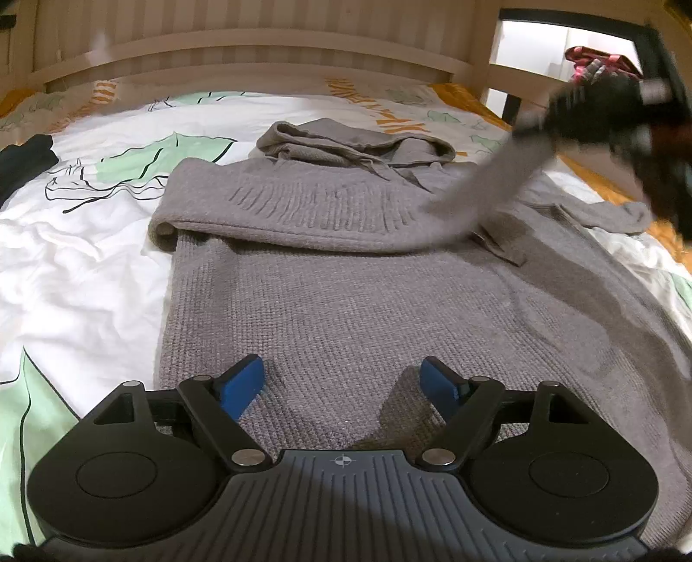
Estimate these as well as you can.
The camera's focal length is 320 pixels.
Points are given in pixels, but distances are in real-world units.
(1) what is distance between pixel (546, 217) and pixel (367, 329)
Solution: About 12.2 inches, straight-line.
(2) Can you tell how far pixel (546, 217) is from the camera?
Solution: I'd say 13.0 inches.
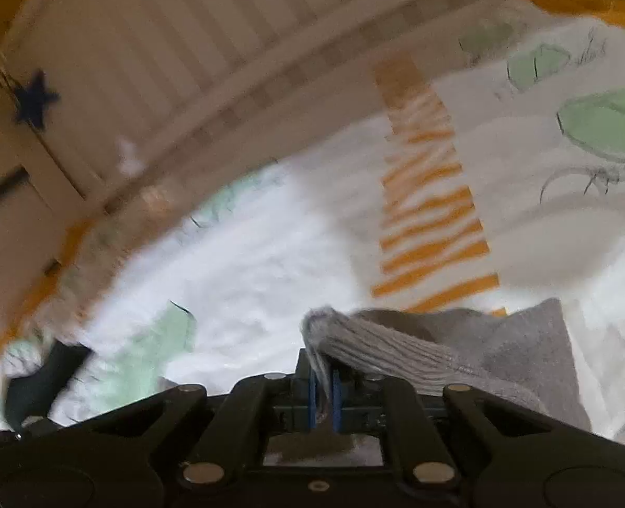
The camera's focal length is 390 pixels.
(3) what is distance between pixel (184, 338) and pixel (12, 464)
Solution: About 17.6 inches, straight-line.
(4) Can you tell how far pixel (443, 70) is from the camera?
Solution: I'd say 26.2 inches.
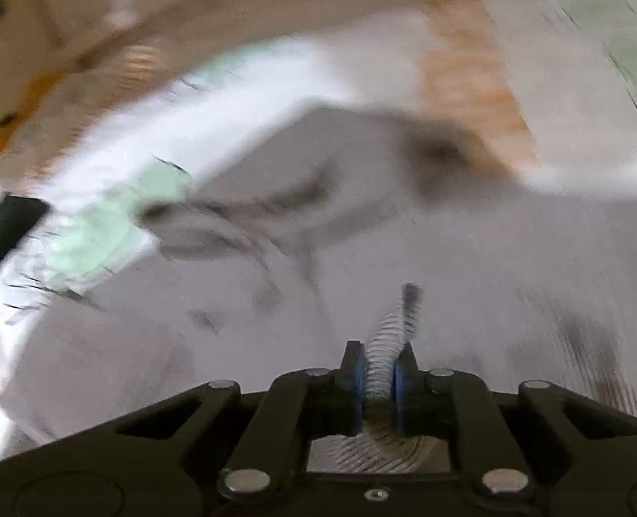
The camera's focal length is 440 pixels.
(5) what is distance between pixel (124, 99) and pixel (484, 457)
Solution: About 44.4 inches, straight-line.
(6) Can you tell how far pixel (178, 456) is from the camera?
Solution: I'd say 2.5 inches.
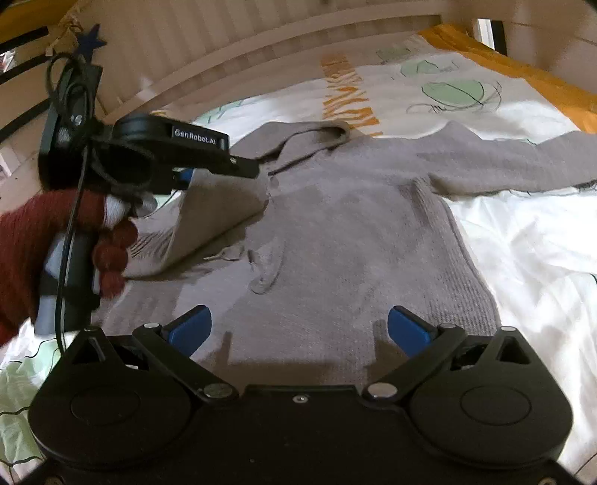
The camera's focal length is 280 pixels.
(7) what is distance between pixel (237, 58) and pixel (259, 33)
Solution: About 6.4 inches, straight-line.
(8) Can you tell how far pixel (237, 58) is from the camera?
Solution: I'd say 39.9 inches.
